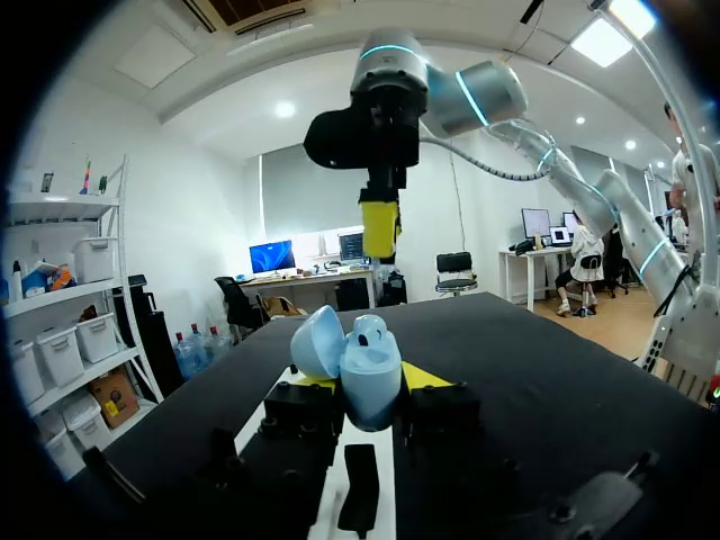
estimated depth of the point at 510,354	0.29 metres
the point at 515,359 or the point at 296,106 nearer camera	the point at 515,359
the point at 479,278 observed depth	2.71 metres
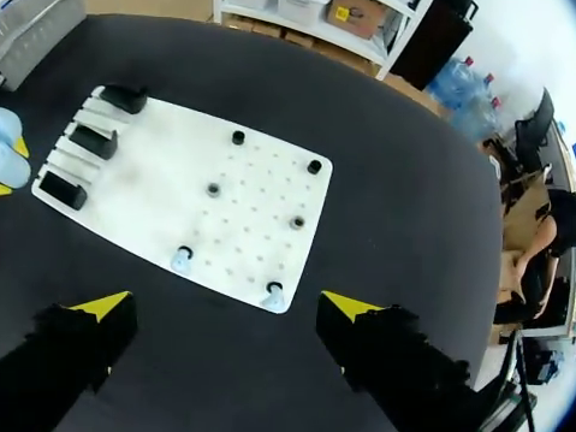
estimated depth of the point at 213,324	0.20 metres
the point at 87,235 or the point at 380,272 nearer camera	the point at 87,235
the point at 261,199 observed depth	0.23 metres
